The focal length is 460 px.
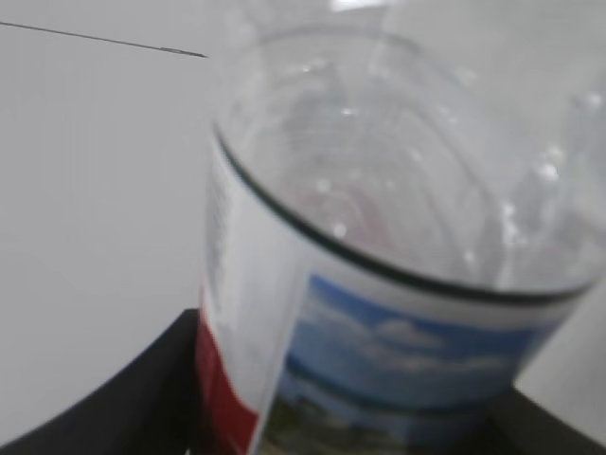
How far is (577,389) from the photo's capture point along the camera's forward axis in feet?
0.76

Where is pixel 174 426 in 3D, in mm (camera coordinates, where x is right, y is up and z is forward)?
(-21, -34, 75)

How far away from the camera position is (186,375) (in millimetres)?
87

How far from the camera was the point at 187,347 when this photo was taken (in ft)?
0.31

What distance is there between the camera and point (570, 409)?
0.23m

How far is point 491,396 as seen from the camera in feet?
0.27

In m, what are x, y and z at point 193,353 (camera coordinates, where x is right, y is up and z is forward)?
(-0.022, -0.028, 0.094)

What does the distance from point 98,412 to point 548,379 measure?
0.818ft

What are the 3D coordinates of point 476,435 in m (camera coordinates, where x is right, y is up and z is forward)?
(0.026, -0.034, 0.071)

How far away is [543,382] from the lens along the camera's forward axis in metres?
0.26

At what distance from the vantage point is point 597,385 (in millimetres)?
220

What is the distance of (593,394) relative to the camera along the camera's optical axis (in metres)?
0.22

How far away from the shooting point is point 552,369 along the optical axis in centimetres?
25.1
